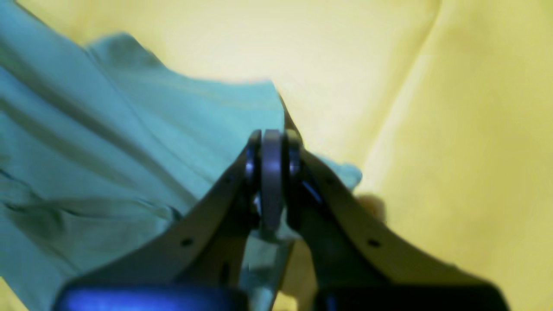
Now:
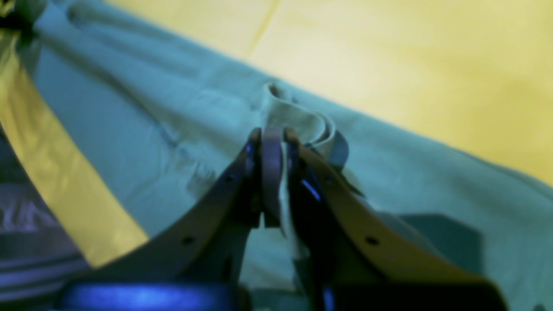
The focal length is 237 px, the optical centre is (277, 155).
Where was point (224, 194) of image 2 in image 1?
on the gripper
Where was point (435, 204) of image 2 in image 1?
hidden
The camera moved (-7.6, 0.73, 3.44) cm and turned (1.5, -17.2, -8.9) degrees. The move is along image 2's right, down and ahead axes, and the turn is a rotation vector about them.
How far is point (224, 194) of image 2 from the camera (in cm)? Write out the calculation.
In image 1: it moves with the camera, so can't triangulate
Depth ~ 7.7 cm
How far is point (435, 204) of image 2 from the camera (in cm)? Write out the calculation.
In image 1: hidden, so can't triangulate
Depth ~ 13.8 cm
